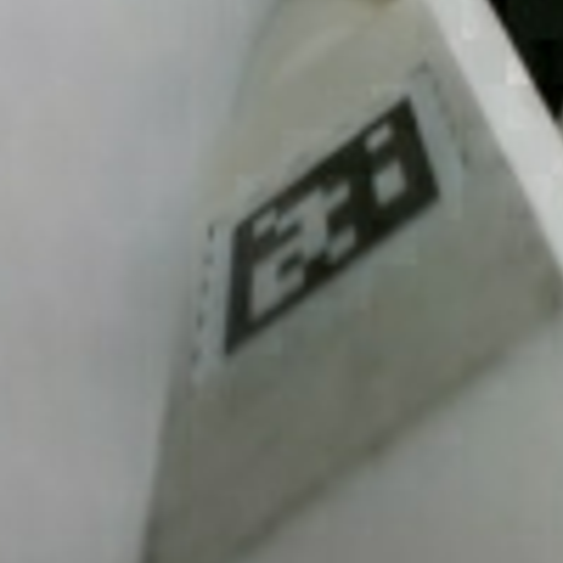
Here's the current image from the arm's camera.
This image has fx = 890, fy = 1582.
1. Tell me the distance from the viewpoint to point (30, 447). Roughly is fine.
Approximately 16 centimetres
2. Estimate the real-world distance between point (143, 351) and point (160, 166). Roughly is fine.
Approximately 2 centimetres
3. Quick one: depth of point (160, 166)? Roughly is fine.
Approximately 15 centimetres
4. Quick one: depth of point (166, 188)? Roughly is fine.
Approximately 15 centimetres
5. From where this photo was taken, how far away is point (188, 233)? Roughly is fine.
Approximately 15 centimetres
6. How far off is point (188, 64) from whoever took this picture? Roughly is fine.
Approximately 14 centimetres
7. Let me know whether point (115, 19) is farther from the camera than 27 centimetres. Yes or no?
No
